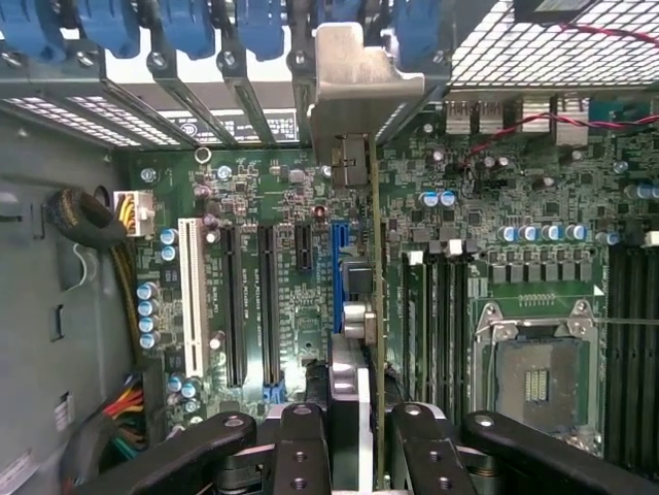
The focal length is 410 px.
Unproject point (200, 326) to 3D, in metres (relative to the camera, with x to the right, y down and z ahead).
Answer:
(-0.069, 0.040, 0.219)

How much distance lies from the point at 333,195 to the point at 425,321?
3.53 inches

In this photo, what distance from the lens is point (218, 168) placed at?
0.226 m

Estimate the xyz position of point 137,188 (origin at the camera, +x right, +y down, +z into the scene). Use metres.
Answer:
(-0.106, -0.036, 0.225)

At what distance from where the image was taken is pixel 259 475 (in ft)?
0.313

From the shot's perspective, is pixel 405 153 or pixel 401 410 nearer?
pixel 401 410

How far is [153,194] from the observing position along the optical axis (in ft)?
0.737

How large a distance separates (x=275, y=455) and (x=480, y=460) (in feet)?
0.161

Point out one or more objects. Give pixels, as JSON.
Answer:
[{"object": "gpu", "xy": [361, 309]}]

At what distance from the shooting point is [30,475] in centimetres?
15.1

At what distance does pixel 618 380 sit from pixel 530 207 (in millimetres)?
118

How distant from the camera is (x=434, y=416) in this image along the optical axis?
0.107 metres

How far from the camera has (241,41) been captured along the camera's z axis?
10.9 cm

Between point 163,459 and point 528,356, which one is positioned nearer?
point 163,459

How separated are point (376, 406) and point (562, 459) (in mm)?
48

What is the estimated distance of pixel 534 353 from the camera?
0.782 feet

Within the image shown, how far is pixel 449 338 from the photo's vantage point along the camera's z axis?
0.236m

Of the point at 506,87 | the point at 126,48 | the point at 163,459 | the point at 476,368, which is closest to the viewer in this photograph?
the point at 163,459
